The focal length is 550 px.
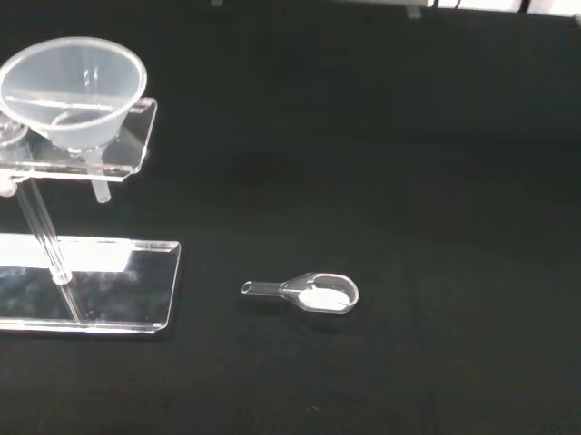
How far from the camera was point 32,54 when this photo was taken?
0.364 m

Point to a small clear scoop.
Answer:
(309, 292)

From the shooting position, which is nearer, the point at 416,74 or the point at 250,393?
the point at 250,393

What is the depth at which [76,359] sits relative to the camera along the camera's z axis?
461 millimetres

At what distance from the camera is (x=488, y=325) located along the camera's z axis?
1.678 feet

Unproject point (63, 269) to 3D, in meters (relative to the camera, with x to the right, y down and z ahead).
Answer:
(-0.201, 0.045, 0.490)

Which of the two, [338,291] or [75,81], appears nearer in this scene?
[75,81]

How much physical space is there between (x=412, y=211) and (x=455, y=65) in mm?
307

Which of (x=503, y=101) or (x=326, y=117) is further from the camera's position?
(x=503, y=101)

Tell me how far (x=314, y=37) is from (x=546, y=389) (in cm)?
56.8

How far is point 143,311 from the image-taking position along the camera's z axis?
0.494 meters

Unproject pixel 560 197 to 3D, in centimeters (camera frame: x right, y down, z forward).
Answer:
(30.2, -2.4, 63.2)

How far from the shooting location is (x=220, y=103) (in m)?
0.702

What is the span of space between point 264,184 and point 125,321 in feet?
0.698

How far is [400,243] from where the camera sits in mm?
569

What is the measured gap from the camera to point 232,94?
0.715 meters

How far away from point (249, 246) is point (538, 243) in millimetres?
302

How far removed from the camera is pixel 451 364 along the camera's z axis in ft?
1.582
